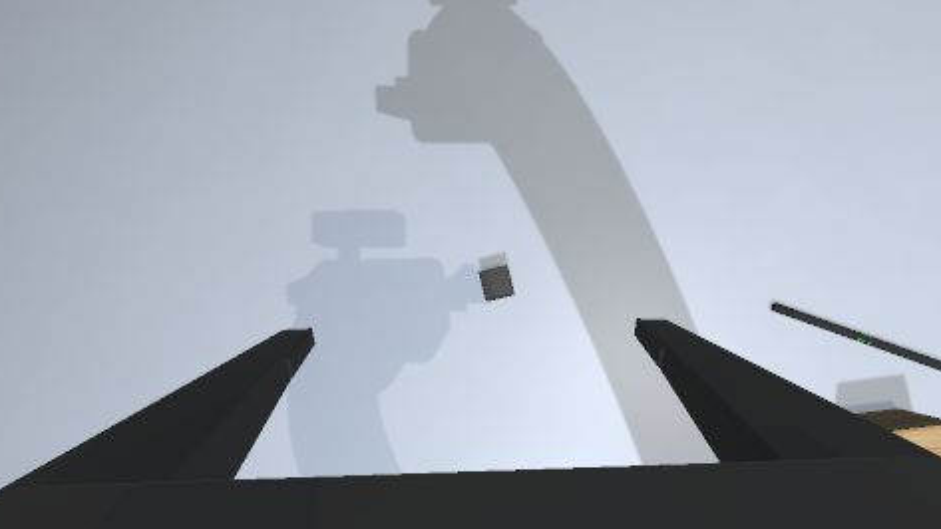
- aligned with the spot at (361, 233) within 5cm? Reply YES or NO.
= NO
- The block at pixel (496, 283) sits on which side of the fingers, left or right?
= right
- How much does the wrist need to advance for the fingertips to be even with the block at pixel (496, 283) (centimetres)? A rough figure will do. Leave out the unit.
= 22
- For the fingertips to meet the pen at pixel (864, 339), what sideways, vertical and forward/back shift is required (centimetres)? A rough figure will do.
= right: 30 / down: 11 / forward: 18
- Which of the spot at (378, 199) and the spot at (239, 325) sits nearer to my fingertips?
= spot at (378, 199)
- Would the spot at (361, 233) remain out ahead of the end effector after it moves 41cm forward? Reply YES or NO.
= NO
